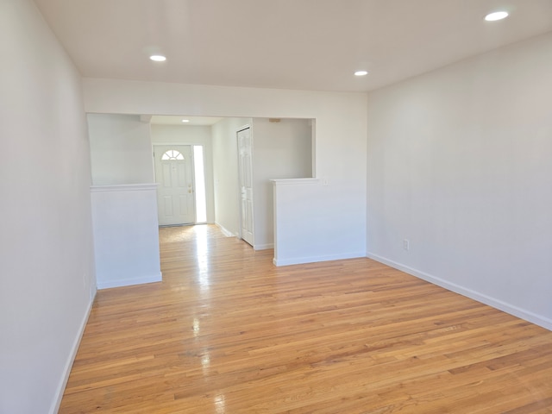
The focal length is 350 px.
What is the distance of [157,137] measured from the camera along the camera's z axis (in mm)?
8336

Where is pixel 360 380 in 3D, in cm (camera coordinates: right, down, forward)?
(55, 113, 229)

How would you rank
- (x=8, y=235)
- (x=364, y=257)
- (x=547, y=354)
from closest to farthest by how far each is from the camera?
(x=8, y=235), (x=547, y=354), (x=364, y=257)

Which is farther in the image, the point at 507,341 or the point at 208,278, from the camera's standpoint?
the point at 208,278

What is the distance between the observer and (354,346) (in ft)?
8.95

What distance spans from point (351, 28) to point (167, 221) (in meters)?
7.04

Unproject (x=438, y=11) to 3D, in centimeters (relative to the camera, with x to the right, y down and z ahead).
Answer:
(111, -133, 240)

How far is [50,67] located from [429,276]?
4188 mm

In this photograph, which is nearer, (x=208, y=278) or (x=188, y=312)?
(x=188, y=312)

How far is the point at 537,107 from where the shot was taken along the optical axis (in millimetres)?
2928

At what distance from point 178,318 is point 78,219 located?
4.19 ft

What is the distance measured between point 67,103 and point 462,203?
12.7 ft

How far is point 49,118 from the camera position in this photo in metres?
2.38

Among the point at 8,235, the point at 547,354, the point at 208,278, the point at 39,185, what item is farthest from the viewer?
the point at 208,278

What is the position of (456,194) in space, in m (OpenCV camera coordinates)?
(1.90, -0.13, 3.72)

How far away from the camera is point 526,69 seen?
299 cm

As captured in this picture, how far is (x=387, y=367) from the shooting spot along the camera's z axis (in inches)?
95.8

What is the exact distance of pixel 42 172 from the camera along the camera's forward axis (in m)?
2.12

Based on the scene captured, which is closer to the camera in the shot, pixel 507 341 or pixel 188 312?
pixel 507 341

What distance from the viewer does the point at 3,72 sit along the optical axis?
1.61 metres

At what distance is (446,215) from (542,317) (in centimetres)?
128

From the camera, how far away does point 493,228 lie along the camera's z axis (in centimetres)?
335

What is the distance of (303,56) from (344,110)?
6.11ft
